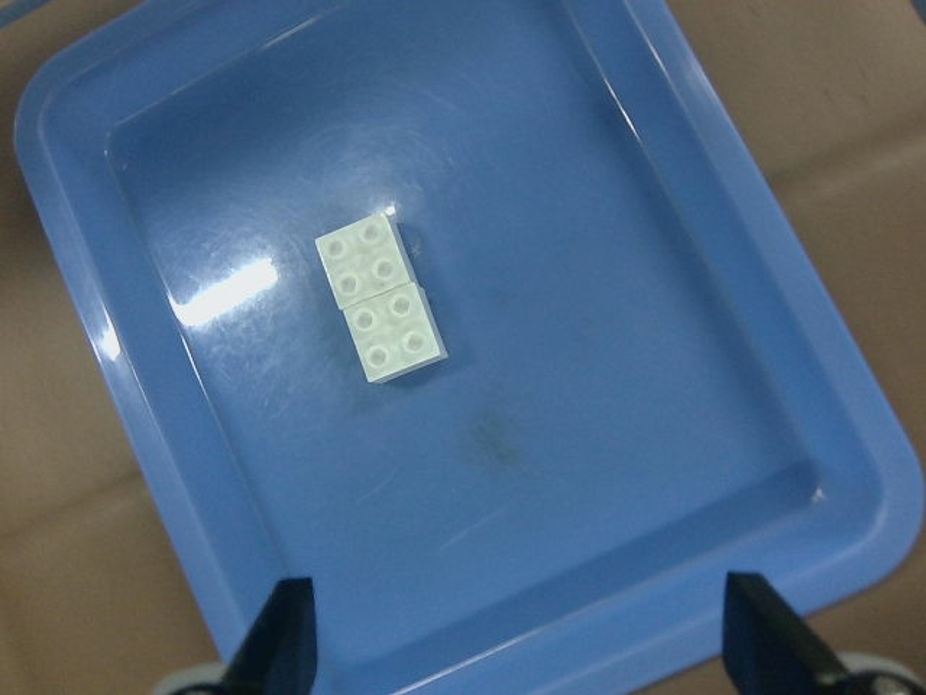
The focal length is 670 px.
fingertip-to-block at <365, 259> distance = 158 mm
side shift to align with the blue tray at <654, 413> = 64 mm to the right
jaw tips to the blue tray at <654, 413> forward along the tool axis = 116 mm
